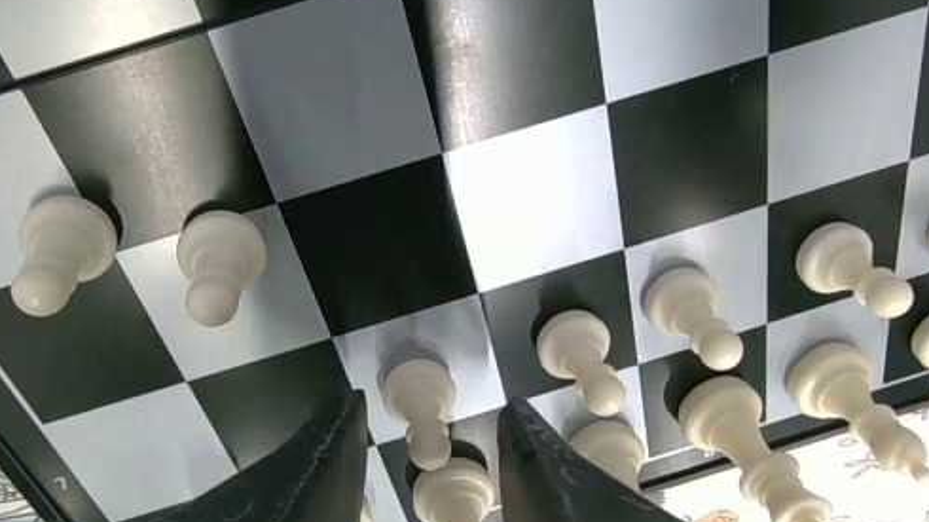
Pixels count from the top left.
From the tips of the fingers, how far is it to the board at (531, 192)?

roughly 1.9in

